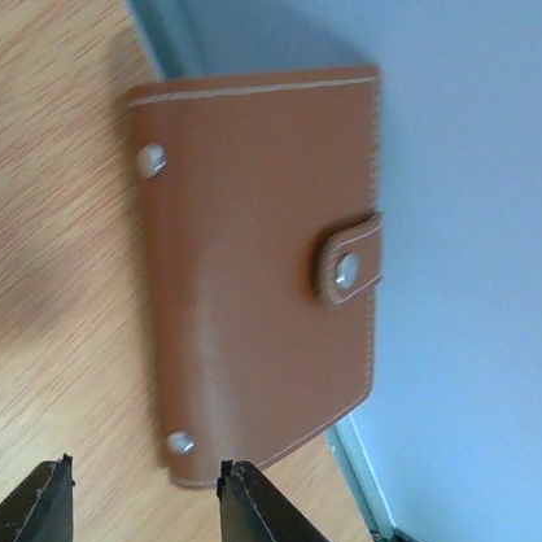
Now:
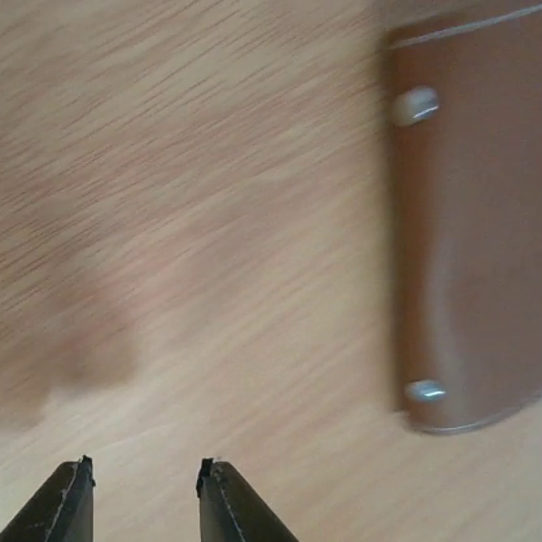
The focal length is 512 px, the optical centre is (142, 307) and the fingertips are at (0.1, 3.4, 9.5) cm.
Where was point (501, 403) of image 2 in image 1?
[265, 453]
